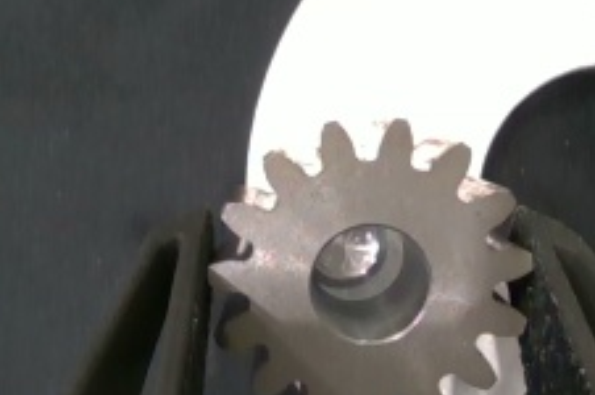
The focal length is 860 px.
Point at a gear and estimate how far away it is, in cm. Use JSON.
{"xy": [377, 264], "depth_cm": 12.3}
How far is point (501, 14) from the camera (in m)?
0.160
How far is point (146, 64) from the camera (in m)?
0.167
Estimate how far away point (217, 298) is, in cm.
12.2
